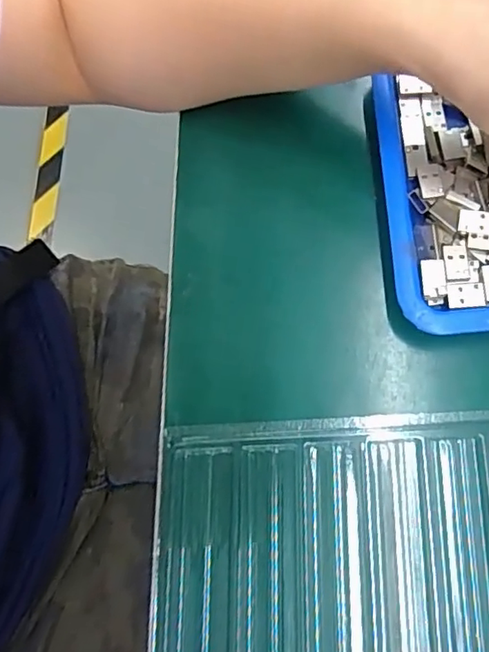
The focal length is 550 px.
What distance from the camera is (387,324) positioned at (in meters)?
0.273

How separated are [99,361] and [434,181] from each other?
0.290 meters

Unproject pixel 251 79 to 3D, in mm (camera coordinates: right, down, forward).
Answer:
(5, -123, 270)

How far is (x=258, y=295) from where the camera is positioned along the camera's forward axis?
0.933ft

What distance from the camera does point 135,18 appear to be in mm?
278

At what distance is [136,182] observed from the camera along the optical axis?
1229 mm

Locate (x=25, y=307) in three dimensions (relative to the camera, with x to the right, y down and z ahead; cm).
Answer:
(-14.5, -1.7, 43.3)

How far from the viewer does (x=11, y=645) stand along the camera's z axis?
420 millimetres

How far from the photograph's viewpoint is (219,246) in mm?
291

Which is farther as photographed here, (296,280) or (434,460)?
(296,280)

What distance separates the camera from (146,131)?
3.913 ft

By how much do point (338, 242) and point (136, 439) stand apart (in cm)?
25.2

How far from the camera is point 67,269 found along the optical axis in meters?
0.495

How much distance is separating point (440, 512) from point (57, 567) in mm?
292

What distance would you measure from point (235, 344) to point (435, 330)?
0.098 metres

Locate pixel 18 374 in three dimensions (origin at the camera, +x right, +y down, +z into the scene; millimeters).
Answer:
(-139, 27, 409)

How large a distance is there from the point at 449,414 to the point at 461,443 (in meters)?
0.014

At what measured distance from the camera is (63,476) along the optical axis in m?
0.446

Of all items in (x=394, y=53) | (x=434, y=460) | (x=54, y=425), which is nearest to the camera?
(x=394, y=53)

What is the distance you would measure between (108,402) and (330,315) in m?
0.233

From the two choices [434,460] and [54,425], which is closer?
[434,460]

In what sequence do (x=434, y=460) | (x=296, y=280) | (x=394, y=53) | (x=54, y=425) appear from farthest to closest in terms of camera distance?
1. (x=54, y=425)
2. (x=296, y=280)
3. (x=434, y=460)
4. (x=394, y=53)

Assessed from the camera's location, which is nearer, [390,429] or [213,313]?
[390,429]
